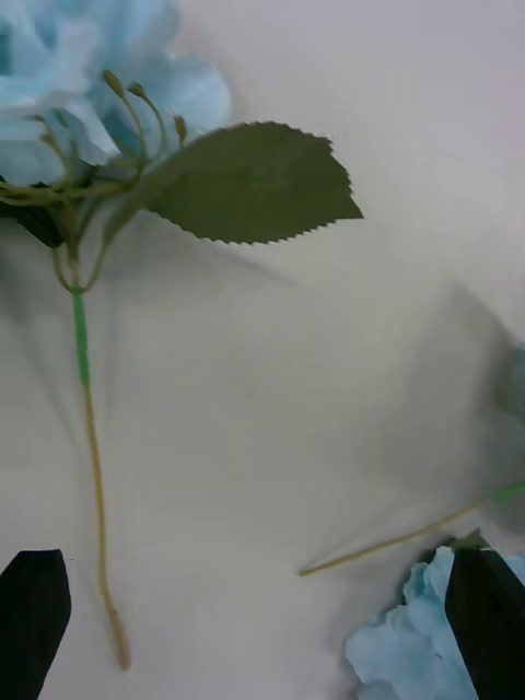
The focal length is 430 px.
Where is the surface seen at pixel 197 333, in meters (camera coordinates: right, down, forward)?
(-0.033, -0.009, 0.227)

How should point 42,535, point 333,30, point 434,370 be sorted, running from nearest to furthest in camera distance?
point 42,535 < point 333,30 < point 434,370

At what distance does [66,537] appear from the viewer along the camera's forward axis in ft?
0.687

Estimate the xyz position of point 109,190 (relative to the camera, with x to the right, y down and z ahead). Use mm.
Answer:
(-70, -74, 198)

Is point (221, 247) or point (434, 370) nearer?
point (221, 247)

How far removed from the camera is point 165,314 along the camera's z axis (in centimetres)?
21.9

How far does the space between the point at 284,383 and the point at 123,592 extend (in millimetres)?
141

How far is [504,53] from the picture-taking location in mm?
299

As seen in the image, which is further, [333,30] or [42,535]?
[333,30]

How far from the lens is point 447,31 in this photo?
0.276 meters

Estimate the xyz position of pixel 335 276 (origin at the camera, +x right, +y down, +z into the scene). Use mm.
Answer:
(45, -45, 259)

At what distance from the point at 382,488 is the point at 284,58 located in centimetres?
26.9

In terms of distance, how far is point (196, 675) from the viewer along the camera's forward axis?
246 mm

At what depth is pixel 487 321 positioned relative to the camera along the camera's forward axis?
12.46 inches

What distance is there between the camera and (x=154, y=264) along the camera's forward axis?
214 mm

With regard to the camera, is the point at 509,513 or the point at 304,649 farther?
the point at 509,513

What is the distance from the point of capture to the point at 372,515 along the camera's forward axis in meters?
0.288

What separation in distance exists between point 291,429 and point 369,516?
0.091 metres

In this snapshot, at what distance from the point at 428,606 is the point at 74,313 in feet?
0.938

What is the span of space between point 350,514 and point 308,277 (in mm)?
157

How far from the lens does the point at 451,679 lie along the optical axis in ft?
0.843

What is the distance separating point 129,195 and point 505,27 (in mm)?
294

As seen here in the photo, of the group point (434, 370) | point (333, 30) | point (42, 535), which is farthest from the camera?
point (434, 370)
